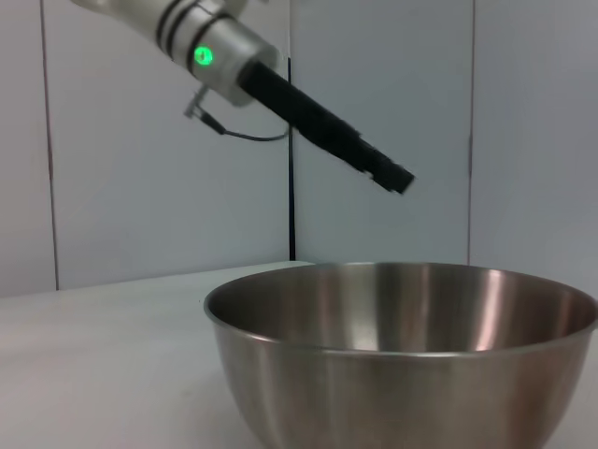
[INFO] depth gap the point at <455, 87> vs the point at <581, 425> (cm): 34.3
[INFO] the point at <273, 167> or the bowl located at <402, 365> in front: bowl located at <402, 365>
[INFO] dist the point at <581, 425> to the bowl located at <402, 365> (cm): 22.1
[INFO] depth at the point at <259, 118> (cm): 98.2
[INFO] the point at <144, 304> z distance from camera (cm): 71.0
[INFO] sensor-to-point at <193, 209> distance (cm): 92.2
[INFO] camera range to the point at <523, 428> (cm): 24.0
